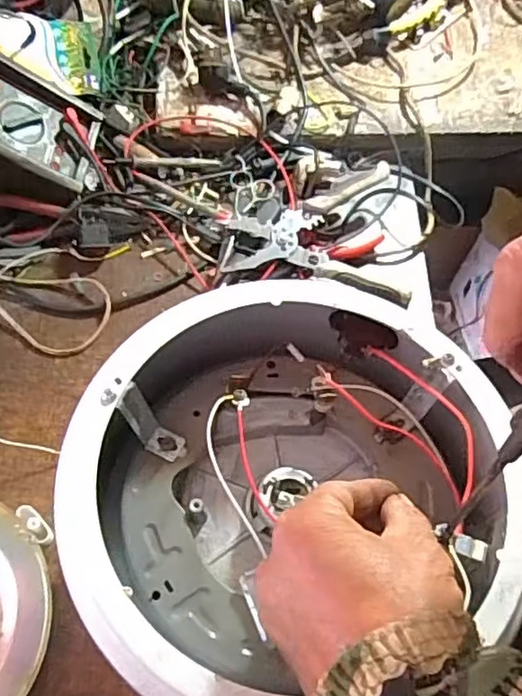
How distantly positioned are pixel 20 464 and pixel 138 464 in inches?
7.36

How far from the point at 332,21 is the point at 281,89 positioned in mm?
101

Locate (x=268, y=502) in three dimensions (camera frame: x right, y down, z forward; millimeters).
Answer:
(4, 91, 362)

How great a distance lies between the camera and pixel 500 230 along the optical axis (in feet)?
3.951

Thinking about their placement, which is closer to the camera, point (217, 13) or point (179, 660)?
point (179, 660)

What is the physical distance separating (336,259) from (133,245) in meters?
0.203

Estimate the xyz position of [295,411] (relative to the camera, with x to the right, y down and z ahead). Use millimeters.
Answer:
(22, 42, 407)

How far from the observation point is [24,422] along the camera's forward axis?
0.532 m

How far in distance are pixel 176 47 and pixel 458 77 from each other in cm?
31.9

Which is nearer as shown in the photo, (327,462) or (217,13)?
(327,462)

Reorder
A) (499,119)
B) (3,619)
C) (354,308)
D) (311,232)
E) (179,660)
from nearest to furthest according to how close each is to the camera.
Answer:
(179,660) → (354,308) → (3,619) → (311,232) → (499,119)

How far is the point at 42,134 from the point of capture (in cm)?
62.1

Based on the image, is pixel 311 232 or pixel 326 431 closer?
pixel 326 431

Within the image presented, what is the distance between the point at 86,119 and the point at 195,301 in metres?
0.374

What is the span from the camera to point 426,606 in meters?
0.236

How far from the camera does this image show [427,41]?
0.765 metres

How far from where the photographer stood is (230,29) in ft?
2.473

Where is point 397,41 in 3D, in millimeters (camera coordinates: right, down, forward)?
(156, -351, 748)

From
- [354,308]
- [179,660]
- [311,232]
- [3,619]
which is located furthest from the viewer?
[311,232]

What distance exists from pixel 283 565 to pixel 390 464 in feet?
0.504

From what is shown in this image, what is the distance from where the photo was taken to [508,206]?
1.192 metres

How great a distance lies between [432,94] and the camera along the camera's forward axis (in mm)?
717

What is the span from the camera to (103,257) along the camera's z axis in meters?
0.625
